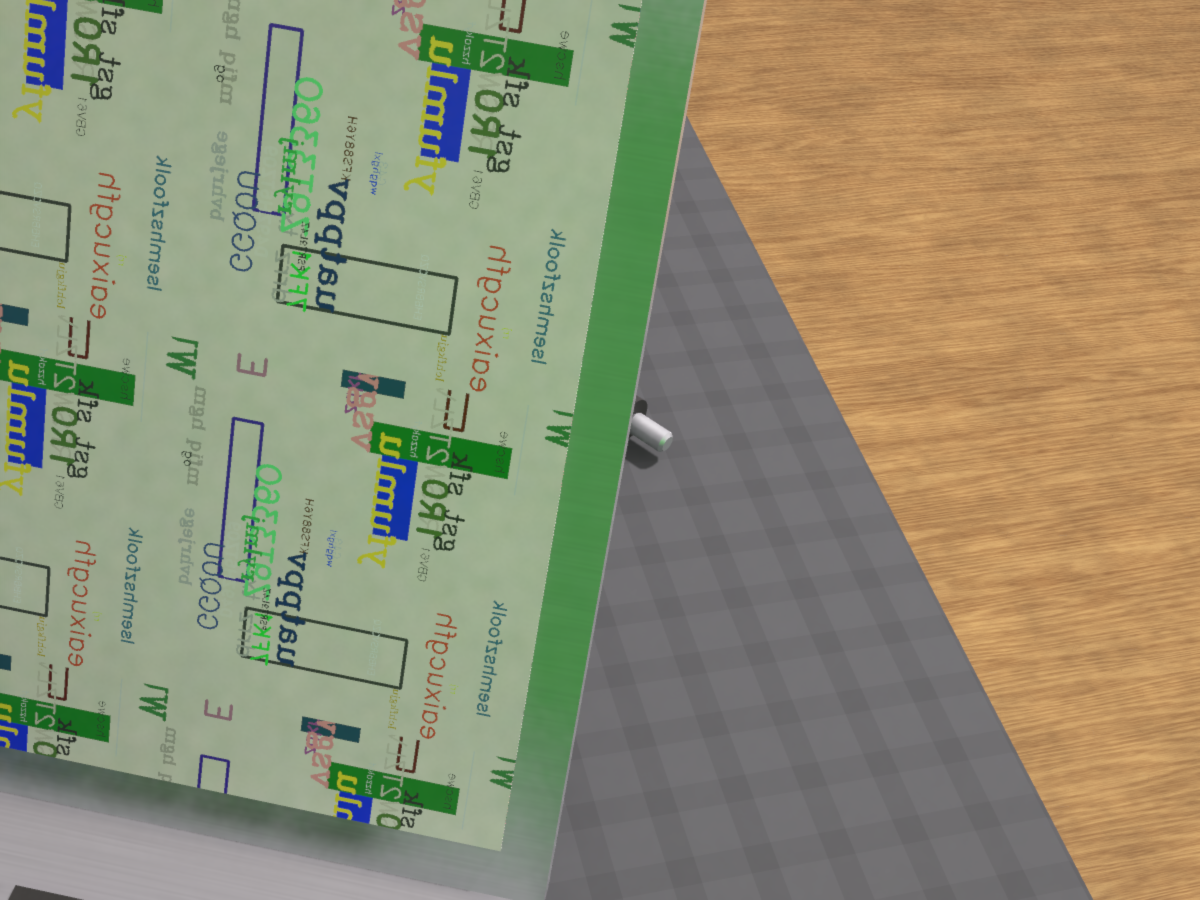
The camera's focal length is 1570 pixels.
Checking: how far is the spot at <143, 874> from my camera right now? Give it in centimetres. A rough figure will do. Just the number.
28

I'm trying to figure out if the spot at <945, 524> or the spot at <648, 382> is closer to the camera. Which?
spot at <648, 382>

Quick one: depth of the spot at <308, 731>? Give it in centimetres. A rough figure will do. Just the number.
27

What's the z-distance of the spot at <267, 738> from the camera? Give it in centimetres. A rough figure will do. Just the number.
27

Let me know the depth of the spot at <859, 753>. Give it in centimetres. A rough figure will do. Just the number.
32

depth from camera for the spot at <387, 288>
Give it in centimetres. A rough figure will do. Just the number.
25

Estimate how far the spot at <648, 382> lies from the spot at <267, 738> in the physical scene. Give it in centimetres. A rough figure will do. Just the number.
16

